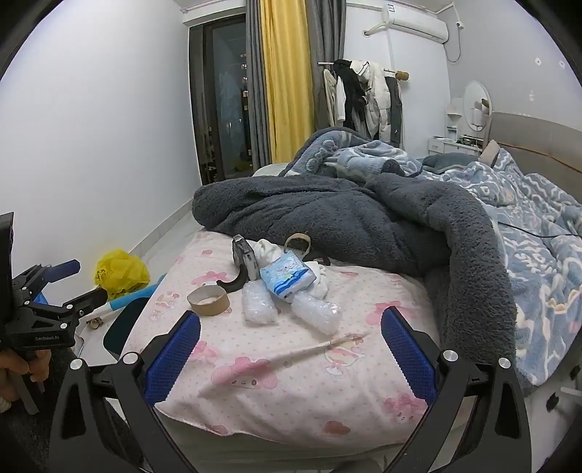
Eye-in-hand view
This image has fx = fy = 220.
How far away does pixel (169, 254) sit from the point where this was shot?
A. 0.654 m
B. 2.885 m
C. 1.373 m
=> C
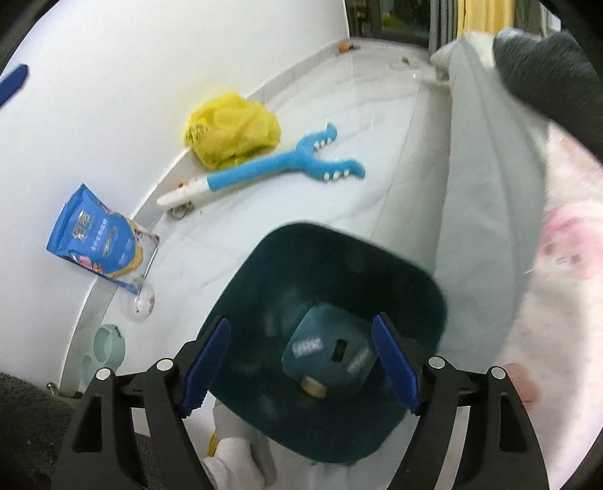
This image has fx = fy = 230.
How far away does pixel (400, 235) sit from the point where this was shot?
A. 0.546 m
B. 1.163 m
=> A
